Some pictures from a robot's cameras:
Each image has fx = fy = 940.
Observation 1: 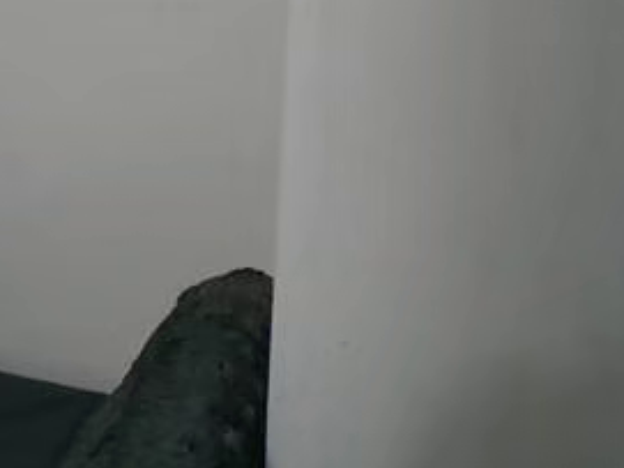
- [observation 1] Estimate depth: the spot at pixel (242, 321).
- 7.7 centimeters
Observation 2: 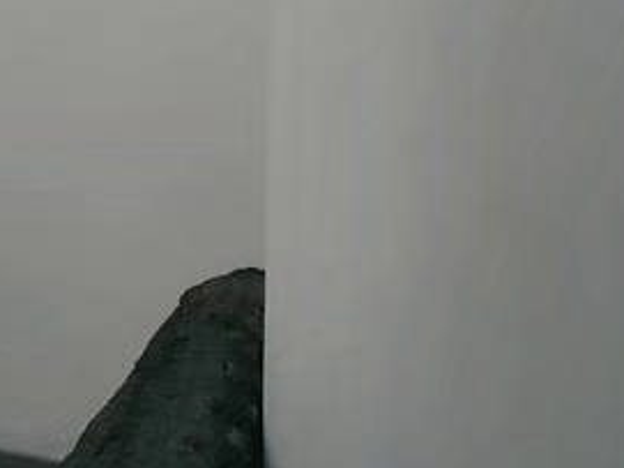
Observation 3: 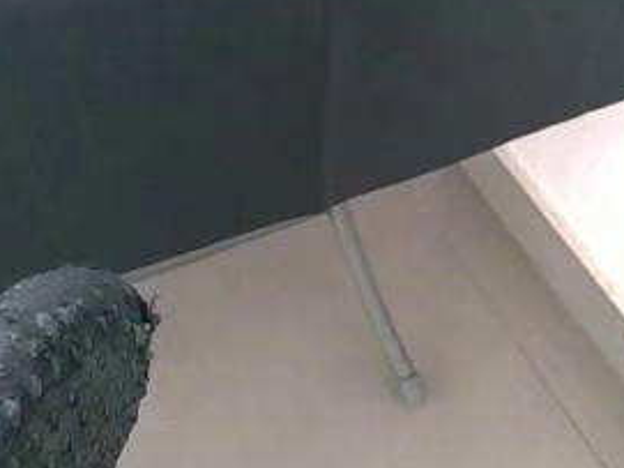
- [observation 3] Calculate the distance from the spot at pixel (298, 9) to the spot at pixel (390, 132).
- 6.9 centimeters
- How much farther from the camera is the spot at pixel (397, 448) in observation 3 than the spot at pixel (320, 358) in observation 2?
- 82.9 centimeters
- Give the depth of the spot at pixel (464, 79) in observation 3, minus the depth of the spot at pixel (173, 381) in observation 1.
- 23.9 centimeters
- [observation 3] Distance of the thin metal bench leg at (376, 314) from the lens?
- 95.0 centimeters
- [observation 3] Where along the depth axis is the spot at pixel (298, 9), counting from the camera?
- 25.9 centimeters
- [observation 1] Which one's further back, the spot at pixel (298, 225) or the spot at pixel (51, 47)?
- the spot at pixel (51, 47)
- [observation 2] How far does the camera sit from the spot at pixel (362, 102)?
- 6.0 centimeters
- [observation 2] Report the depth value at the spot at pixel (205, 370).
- 7.2 centimeters
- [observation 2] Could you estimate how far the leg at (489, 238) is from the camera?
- 5.7 centimeters
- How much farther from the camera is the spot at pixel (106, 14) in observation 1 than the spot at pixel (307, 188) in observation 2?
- 43.9 centimeters
